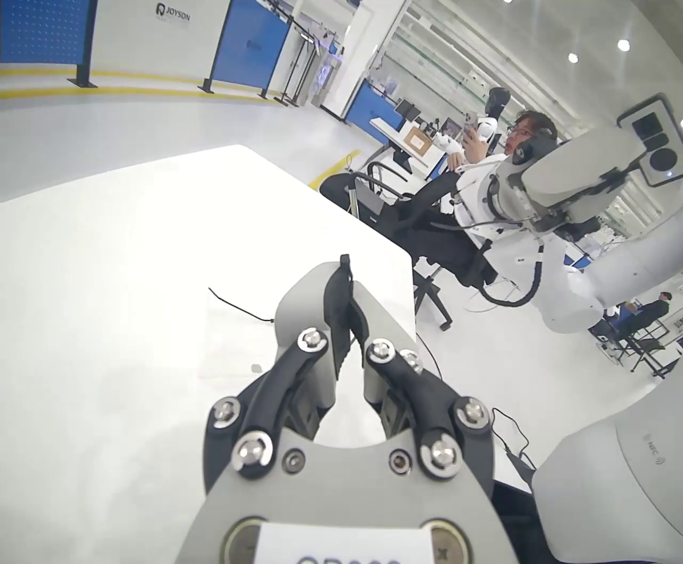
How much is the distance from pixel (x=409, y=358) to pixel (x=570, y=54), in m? 6.68
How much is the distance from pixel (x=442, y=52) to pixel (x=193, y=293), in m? 6.43
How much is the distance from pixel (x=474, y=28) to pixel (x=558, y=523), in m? 6.45
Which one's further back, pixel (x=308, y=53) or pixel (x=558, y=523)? pixel (x=308, y=53)
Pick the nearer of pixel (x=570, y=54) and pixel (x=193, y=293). pixel (x=193, y=293)
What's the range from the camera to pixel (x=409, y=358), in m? 0.09
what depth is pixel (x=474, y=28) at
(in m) 4.14
